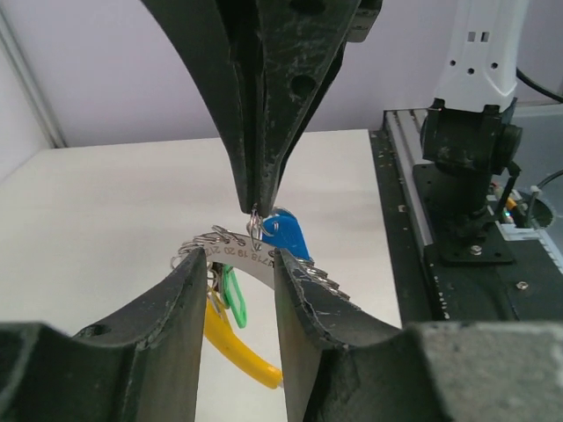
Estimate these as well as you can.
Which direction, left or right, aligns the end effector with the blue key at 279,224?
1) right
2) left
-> 1) right
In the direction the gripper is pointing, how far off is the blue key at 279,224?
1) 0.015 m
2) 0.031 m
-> 2) 0.031 m
